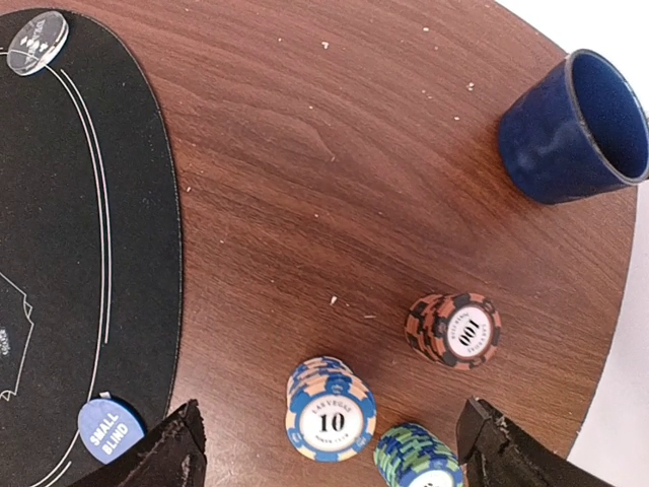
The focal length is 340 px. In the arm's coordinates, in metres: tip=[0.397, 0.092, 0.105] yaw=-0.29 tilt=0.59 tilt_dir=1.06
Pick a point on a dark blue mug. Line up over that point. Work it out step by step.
Dark blue mug: pixel (573, 137)
Going straight down, the gripper lands at: (318, 387)
Gap right in the picture ≈ 0.135 m
Gap up in the picture ≈ 0.117 m
Picture right, in the arm's axes = (cos(yaw), sin(yaw)) = (cos(-0.29), sin(-0.29)) = (0.958, -0.286)
Picture up, in the arm's axes = (-sin(yaw), cos(yaw)) = (0.286, 0.958)
Move = gap right × picture right + gap up × picture up = 0.135 × (0.958, -0.286) + 0.117 × (0.286, 0.958) = (0.163, 0.073) m
Target = tip + move = (0.397, 0.092) + (0.163, 0.073) = (0.560, 0.165) m
Length of the move = √(0.163² + 0.073²) = 0.179 m
Already lined up (within 0.02 m)? 0.179 ≥ 0.02, so no
